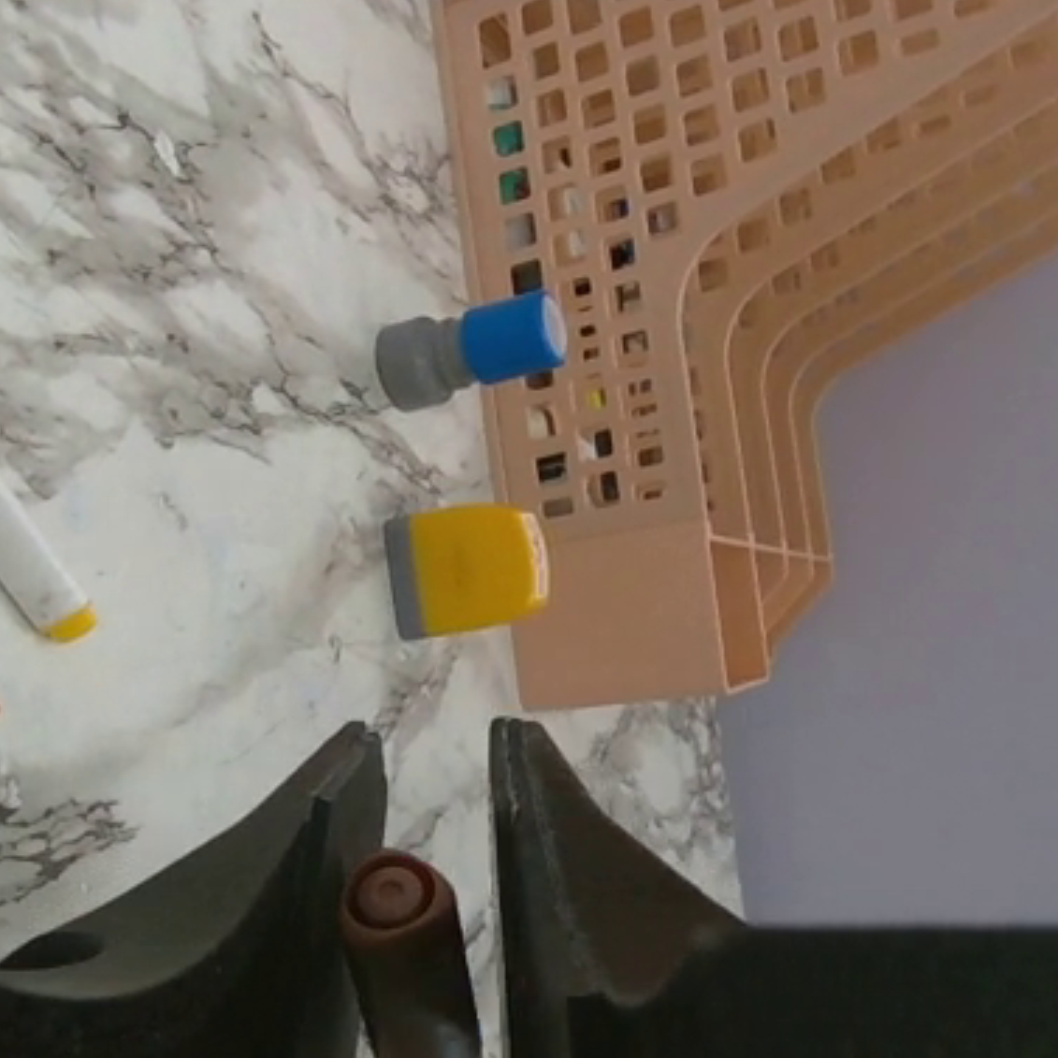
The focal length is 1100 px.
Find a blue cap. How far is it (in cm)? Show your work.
Location: (512, 338)
Opposite edges: (460, 351), (564, 325)
Apparent size = √((564 − 460)² + (351 − 325)²) = 107 px
Physical size ≈ 3.7 cm
Depth = focal length × physical size ÷ apparent size = 1100 × 3.7 ÷ 107 = 38.0 cm
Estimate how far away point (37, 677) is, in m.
0.24
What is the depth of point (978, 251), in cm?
60.8
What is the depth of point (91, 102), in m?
0.28
